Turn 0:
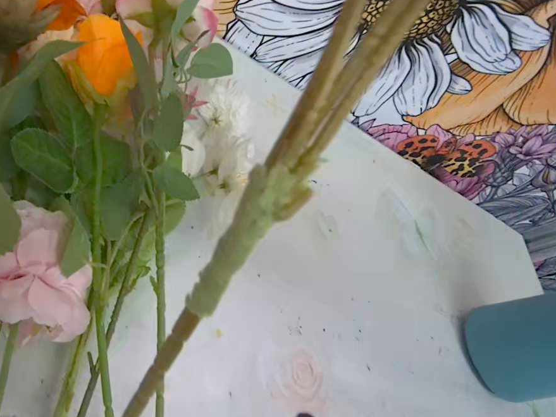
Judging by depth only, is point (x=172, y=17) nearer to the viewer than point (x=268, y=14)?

yes

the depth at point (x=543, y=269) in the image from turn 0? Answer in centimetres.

The depth of point (x=543, y=269) in the image from turn 0 is 94 centimetres.

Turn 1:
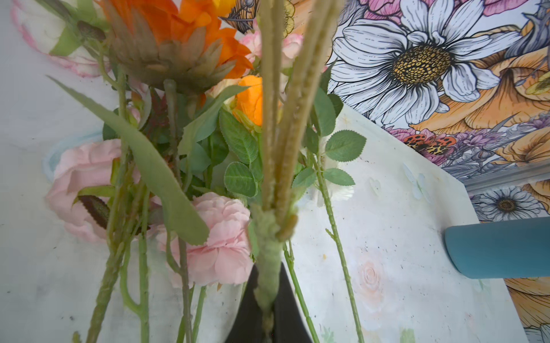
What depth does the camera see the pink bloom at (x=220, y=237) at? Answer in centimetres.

Judging by eye, the pink bloom at (x=220, y=237) is 13 centimetres from the camera.

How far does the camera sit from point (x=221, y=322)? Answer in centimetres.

Point (x=221, y=322) sits 16 centimetres from the camera.

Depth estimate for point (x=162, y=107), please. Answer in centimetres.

The distance between the lens and point (x=162, y=107) is 13 centimetres.

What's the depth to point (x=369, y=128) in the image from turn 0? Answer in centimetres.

The camera is separated from point (x=369, y=128) in the image from turn 0 by 68 centimetres.

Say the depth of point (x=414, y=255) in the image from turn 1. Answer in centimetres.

Judging by eye, point (x=414, y=255) in the image from turn 1 is 35 centimetres from the camera.

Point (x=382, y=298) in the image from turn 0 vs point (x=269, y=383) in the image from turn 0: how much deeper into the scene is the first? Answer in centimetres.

Behind point (x=269, y=383) in the image from turn 0, at a greater camera distance, sits point (x=382, y=298) in the image from turn 0, by 16 centimetres.

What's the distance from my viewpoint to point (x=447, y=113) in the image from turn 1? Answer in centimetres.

Judging by eye, point (x=447, y=113) in the image from turn 1 is 46 centimetres from the camera.

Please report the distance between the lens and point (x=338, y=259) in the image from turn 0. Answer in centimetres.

The distance from the camera to point (x=338, y=259) in the image from turn 0 is 47 centimetres.

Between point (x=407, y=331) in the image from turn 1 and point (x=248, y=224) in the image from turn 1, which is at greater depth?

Of the pair point (x=407, y=331) in the image from turn 1 and point (x=248, y=224) in the image from turn 1, the one farther out is point (x=407, y=331) in the image from turn 1.

